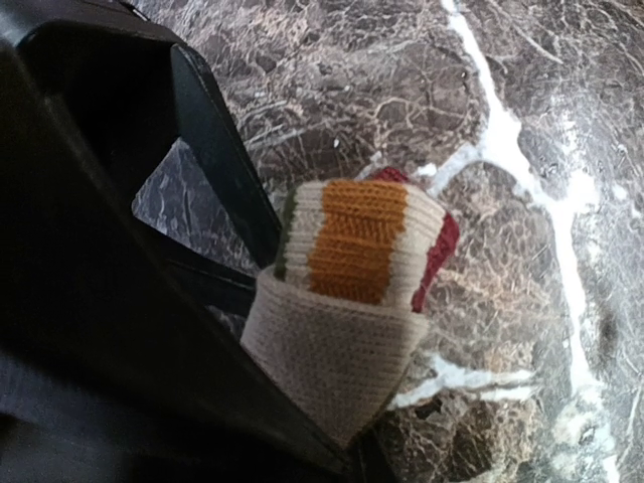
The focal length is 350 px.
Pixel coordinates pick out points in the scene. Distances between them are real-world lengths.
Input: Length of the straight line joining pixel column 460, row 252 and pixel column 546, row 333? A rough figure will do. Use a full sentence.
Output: The 3D distance between pixel column 460, row 252 and pixel column 546, row 333 comes to 3 cm.
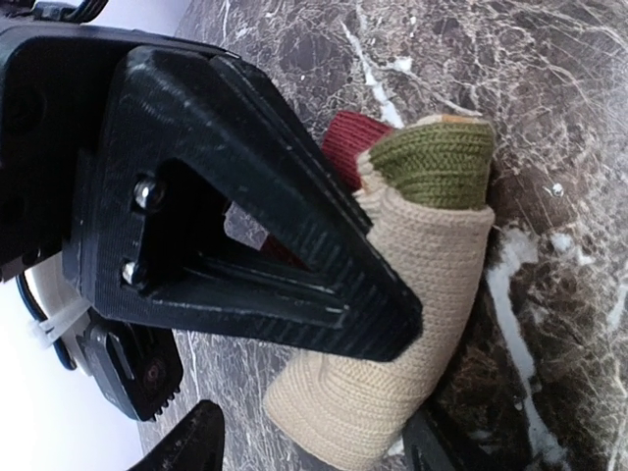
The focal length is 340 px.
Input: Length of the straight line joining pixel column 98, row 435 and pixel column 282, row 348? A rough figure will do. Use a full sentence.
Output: The 3D distance between pixel column 98, row 435 and pixel column 282, row 348 comes to 55 cm.
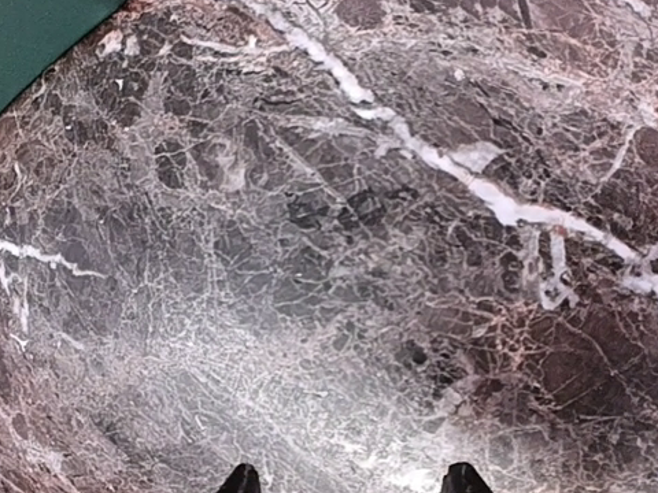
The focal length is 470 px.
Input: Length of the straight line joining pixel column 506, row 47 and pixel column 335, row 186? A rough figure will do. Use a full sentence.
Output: The 3D distance between pixel column 506, row 47 and pixel column 335, row 186 comes to 6 cm.
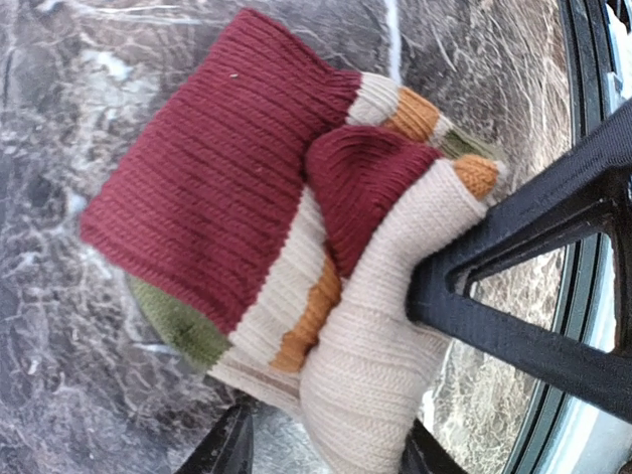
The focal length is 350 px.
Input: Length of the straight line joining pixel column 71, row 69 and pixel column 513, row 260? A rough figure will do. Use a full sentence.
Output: The 3D distance between pixel column 71, row 69 and pixel column 513, row 260 comes to 13 cm.
